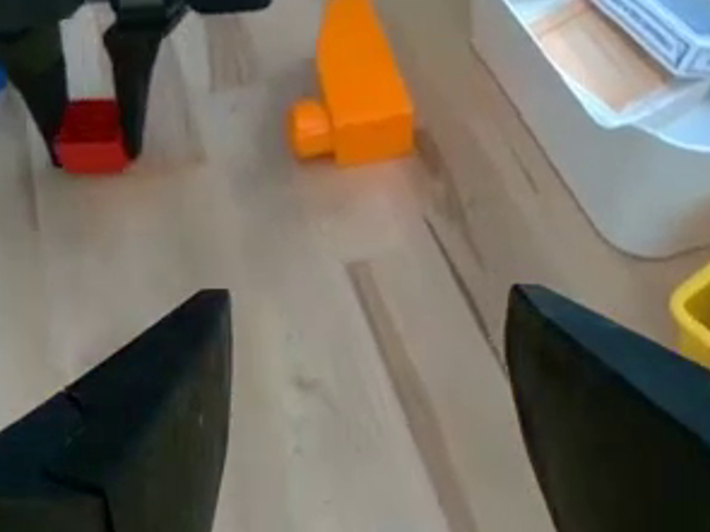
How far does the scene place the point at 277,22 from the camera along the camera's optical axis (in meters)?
0.45

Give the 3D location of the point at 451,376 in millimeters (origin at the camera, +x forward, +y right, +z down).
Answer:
(322, 38, 44)

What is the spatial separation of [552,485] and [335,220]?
0.910ft

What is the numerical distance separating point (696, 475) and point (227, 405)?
0.177 feet

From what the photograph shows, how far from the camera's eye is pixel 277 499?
296mm

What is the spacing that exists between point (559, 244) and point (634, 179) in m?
0.05

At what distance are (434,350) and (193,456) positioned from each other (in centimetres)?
25.2

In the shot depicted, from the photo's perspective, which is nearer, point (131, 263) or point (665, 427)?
point (665, 427)

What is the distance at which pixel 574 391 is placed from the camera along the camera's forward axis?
0.09 meters

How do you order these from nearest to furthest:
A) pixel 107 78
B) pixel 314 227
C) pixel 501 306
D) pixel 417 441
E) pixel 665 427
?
1. pixel 665 427
2. pixel 417 441
3. pixel 501 306
4. pixel 314 227
5. pixel 107 78

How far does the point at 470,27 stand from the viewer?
1.448 feet

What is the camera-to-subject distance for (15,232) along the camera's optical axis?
0.37 metres

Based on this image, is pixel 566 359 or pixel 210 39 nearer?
pixel 566 359

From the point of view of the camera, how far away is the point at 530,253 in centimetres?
35.4

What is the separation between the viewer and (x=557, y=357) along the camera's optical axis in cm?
9.1

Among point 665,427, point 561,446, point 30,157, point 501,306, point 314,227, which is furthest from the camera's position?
point 30,157

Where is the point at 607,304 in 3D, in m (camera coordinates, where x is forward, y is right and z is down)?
(0.339, 0.106, 0.016)

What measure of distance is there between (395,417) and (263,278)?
0.282 feet

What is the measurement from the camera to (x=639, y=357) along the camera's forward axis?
3.29 inches

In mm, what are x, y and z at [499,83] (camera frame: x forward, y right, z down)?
(409, 75, -96)

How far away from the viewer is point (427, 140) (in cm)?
39.3

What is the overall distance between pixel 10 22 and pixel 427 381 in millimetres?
212

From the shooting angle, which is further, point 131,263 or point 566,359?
point 131,263
